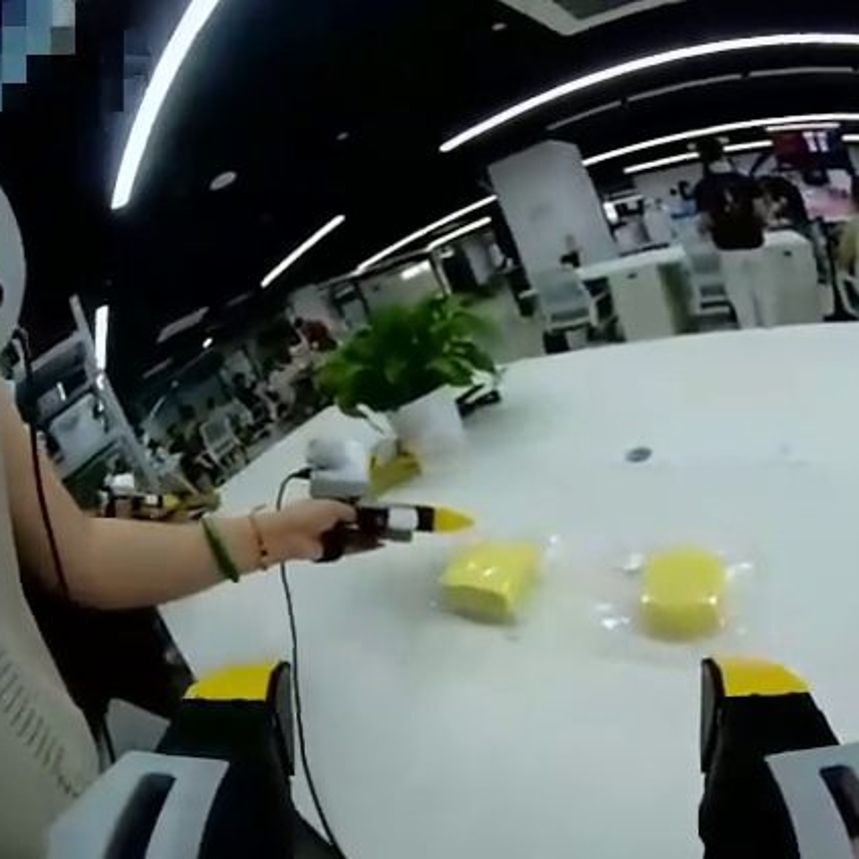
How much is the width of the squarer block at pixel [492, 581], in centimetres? 9.9 centimetres
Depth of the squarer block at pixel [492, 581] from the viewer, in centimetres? 42.7 centimetres
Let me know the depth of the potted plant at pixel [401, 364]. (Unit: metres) 0.718 metres
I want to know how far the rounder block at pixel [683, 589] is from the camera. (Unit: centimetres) 32.7 centimetres
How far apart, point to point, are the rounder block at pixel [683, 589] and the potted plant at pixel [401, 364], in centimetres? 58.4 centimetres
